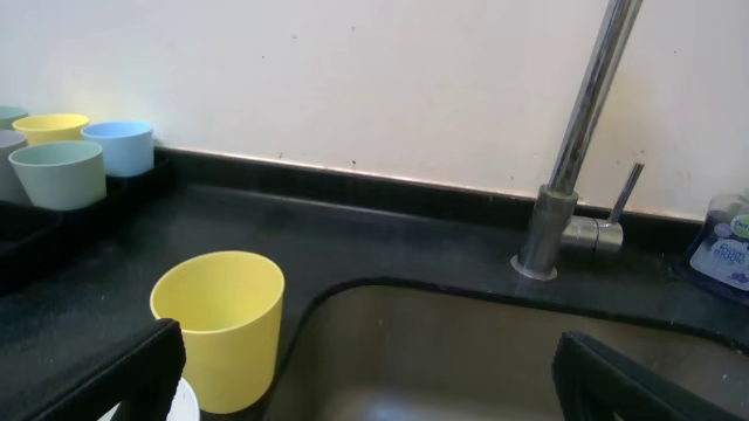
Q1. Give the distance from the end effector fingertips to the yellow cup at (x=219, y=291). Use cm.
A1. 19.8

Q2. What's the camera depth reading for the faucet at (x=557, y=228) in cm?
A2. 37.7

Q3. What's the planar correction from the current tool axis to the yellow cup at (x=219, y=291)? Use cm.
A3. 10.9 to the left, 9.9 down

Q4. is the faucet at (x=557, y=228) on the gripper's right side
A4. yes

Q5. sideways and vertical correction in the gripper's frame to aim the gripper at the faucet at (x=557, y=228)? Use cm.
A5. 17.7 to the right, 11.7 down

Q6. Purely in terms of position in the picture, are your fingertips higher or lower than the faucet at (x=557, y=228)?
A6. lower

